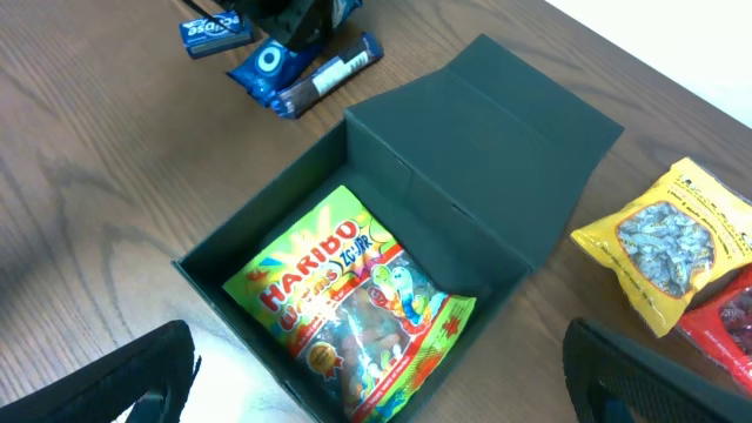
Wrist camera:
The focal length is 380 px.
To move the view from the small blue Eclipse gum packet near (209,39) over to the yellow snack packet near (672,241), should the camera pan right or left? right
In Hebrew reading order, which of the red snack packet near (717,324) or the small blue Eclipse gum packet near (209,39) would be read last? the small blue Eclipse gum packet
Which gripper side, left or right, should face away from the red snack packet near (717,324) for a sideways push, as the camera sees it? left
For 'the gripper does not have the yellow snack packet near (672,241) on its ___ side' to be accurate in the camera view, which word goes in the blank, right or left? left
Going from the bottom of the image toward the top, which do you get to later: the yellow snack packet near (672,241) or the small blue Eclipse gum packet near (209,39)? the small blue Eclipse gum packet
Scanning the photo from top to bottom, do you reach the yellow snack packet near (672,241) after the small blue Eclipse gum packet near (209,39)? yes
